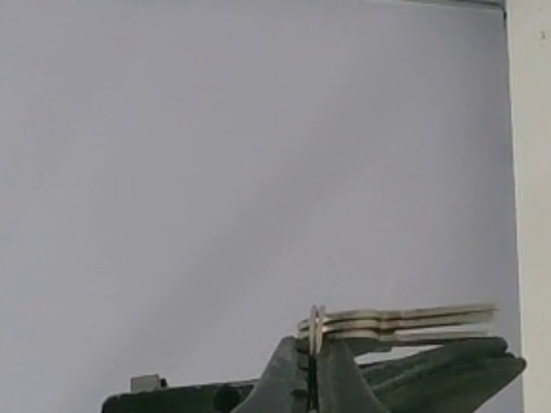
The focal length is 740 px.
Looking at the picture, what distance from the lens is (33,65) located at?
82.3 cm

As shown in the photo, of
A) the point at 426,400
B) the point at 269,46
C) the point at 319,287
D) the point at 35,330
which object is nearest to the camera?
the point at 426,400

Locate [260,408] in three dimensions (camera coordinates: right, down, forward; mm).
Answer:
(-2, 29, 103)

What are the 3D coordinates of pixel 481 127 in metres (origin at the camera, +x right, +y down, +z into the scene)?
(0.250, -0.094, 0.888)

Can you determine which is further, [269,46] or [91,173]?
[269,46]

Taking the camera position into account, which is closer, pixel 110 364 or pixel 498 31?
pixel 110 364

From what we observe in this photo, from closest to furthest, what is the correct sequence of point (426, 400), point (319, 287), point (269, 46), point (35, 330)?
1. point (426, 400)
2. point (35, 330)
3. point (319, 287)
4. point (269, 46)

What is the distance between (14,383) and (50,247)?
5.64 inches

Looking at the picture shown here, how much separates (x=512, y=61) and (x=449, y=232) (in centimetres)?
20.2

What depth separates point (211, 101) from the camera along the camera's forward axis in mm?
843

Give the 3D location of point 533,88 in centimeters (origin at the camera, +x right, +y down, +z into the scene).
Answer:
(26.7, -12.2, 75.8)

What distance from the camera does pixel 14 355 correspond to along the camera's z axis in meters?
0.753

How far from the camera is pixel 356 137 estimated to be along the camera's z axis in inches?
33.86

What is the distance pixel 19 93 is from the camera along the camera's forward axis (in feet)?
2.672

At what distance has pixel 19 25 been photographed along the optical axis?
0.831 meters

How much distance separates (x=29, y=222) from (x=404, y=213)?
41.0cm

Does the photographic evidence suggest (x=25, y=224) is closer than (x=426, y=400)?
No

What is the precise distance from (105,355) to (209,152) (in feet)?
0.805

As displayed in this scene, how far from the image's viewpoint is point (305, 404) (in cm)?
10.7

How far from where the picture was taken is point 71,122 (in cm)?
81.5

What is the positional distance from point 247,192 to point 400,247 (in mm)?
185

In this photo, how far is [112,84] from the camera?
831mm

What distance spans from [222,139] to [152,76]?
103 mm
